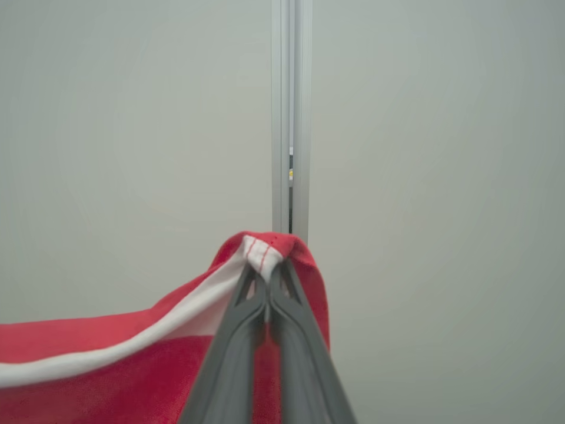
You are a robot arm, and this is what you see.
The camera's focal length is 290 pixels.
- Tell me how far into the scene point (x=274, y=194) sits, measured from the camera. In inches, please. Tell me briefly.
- The camera is separated from point (x=274, y=194) by 21.8 inches.
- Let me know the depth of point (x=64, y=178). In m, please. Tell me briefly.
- The distance from the camera to point (x=64, y=178) is 0.576 meters.
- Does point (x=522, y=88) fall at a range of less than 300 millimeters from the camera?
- No
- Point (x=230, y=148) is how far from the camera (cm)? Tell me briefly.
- Relative to the camera, point (x=230, y=148) sits at a depth of 54.7 centimeters.
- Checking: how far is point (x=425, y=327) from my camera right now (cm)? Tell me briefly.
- The distance between the lens and point (x=425, y=327) is 57.4 centimeters.
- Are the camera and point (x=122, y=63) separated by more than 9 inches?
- Yes
